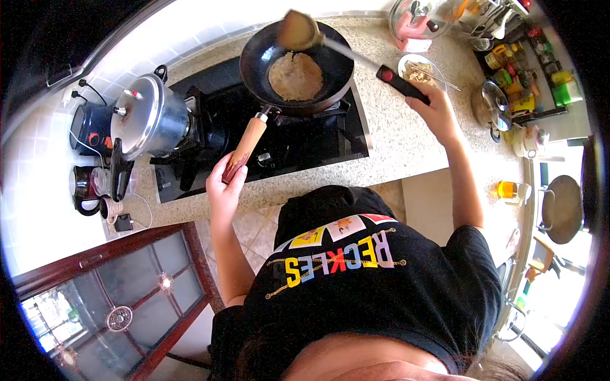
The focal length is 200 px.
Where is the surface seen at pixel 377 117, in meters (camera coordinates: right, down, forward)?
(0.246, -0.214, 0.545)

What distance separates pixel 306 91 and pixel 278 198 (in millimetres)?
319

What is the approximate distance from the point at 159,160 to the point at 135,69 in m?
0.47

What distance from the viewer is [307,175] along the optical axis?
0.57m

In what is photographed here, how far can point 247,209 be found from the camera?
1.918ft

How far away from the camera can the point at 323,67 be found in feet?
1.57

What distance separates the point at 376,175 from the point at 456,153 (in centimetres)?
32.2

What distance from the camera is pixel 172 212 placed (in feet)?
1.98

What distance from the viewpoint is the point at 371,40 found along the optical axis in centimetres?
53.3

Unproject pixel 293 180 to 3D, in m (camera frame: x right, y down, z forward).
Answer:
(-0.014, -0.016, 0.575)

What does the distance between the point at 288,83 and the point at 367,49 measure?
1.096 ft

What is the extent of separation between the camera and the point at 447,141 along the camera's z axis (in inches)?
9.52

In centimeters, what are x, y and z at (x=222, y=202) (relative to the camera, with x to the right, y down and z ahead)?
(-13.5, 2.9, 33.2)

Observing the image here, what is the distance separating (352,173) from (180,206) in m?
0.58

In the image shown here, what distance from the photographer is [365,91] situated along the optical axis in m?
0.54

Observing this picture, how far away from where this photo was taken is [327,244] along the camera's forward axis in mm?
231

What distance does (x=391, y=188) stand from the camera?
4.165ft
